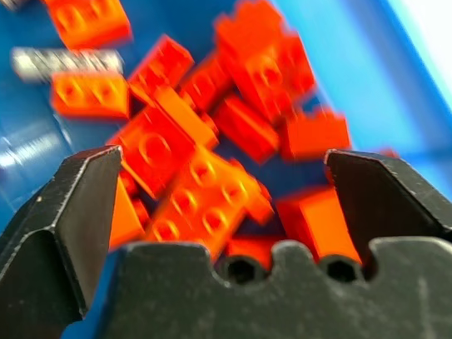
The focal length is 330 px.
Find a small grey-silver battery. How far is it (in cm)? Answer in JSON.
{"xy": [34, 65], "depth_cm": 15.2}
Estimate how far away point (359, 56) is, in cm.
18.3
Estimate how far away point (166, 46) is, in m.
0.163
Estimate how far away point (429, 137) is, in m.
0.181
